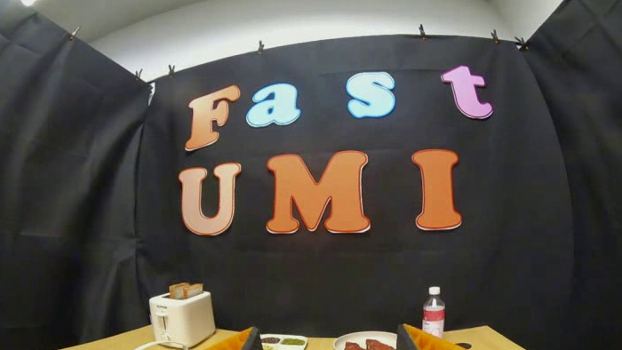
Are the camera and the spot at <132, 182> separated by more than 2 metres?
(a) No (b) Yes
(a) No
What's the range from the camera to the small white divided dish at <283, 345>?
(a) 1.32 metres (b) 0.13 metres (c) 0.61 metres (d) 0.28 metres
(c) 0.61 metres
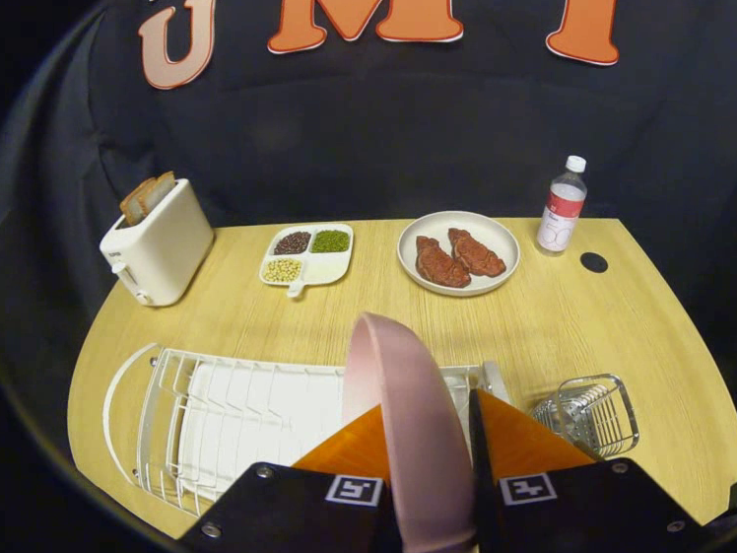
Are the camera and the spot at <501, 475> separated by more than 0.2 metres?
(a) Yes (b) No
(b) No
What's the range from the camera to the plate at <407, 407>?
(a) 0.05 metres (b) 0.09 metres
(b) 0.09 metres
